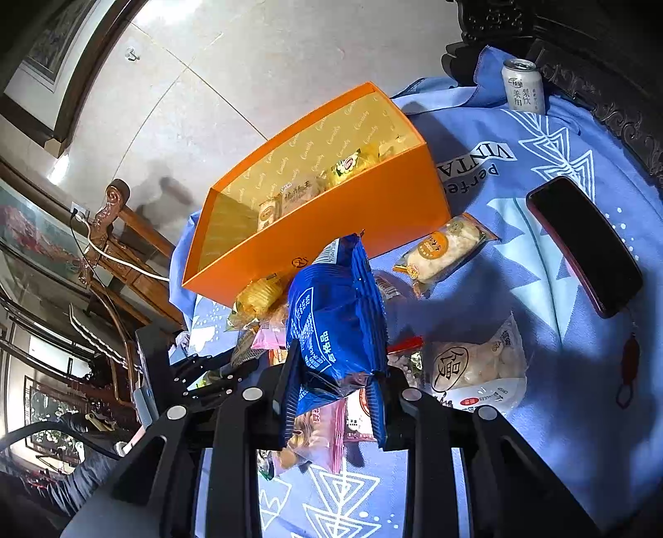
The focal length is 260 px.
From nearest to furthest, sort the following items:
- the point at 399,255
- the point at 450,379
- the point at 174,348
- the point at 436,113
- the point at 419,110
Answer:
the point at 450,379
the point at 399,255
the point at 436,113
the point at 419,110
the point at 174,348

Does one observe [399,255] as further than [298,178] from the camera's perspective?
No

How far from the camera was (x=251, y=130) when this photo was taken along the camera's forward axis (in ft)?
1.47

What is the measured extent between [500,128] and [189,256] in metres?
0.49

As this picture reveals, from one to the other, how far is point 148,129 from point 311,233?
1.687 feet

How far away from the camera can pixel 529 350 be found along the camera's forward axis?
0.539 feet

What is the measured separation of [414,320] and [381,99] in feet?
1.03

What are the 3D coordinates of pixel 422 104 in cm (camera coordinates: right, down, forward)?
(15.5, -30.6, 34.4)

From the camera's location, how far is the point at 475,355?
160 mm

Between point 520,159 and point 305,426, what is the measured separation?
15.92 inches

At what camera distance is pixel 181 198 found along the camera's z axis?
1.931 feet

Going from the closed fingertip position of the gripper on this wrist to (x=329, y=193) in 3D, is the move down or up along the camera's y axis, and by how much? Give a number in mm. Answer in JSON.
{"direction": "up", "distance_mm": 112}

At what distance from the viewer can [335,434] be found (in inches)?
8.35

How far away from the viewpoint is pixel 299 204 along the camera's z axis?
385 millimetres

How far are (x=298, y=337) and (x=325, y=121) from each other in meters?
0.36

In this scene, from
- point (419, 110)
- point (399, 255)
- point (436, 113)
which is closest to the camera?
point (399, 255)

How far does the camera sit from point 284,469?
21.5cm

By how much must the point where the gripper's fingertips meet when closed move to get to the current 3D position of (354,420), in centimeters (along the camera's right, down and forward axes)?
(2.0, 9.5, 8.7)

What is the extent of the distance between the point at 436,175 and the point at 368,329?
0.17 meters

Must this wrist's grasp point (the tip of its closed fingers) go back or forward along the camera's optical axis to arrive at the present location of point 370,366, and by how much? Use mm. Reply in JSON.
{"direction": "back", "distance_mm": 37}

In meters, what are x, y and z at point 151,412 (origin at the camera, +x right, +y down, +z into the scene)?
(-0.194, 0.140, 0.195)

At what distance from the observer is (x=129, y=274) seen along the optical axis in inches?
25.05

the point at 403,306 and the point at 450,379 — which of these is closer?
the point at 450,379

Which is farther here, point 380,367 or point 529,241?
point 529,241

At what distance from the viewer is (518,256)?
0.650 feet

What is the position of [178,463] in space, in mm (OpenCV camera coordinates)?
(-39, 47, 44)

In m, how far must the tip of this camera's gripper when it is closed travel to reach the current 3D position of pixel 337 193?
0.14
